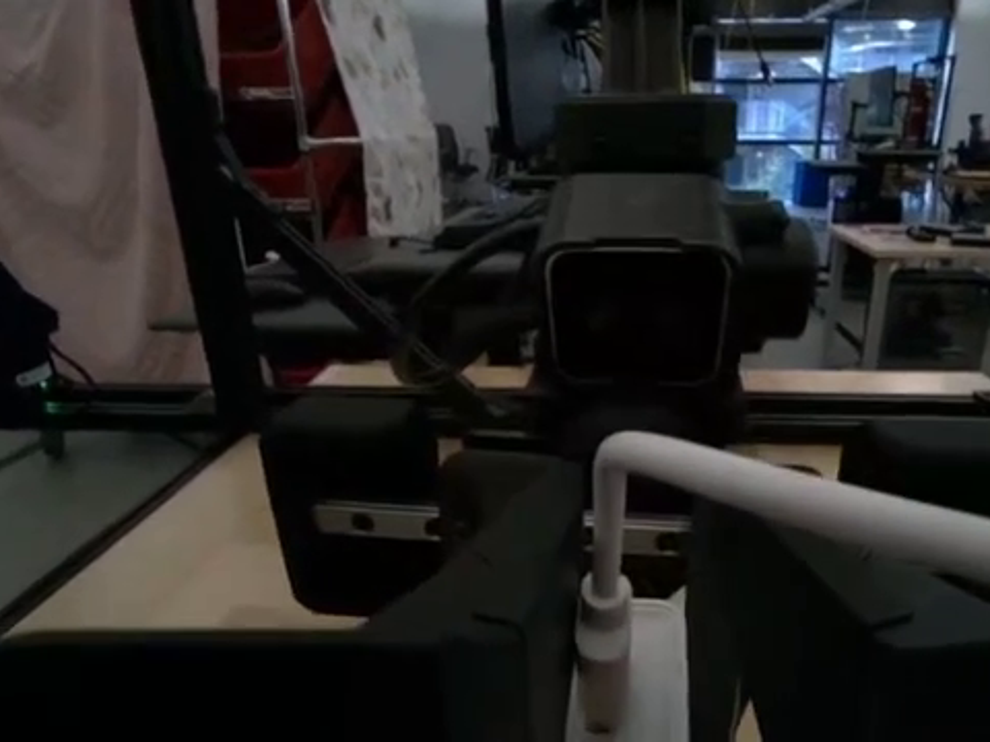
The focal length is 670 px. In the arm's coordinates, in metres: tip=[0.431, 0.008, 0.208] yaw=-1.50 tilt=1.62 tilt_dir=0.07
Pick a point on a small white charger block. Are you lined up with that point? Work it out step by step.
Small white charger block: at (661, 691)
Spot straight below the gripper: (641, 630)
Offset right in the picture ≈ 0.003 m
Offset up in the picture ≈ -0.009 m
Picture right, in the arm's axes = (cos(yaw), sin(yaw)) = (cos(-1.50), sin(-1.50)) = (0.071, -0.997)
Picture up, in the arm's axes = (-sin(yaw), cos(yaw)) = (0.997, 0.071)
Move = offset right × picture right + offset up × picture up = 0.003 × (0.071, -0.997) + (-0.009) × (0.997, 0.071) = (-0.009, -0.004) m
Goal = tip + move = (0.431, 0.008) + (-0.009, -0.004) = (0.422, 0.004) m
Length of the move = √((-0.009)² + (-0.004)²) = 0.010 m
Lined up (within 0.02 m)? 0.010 < 0.02, so yes
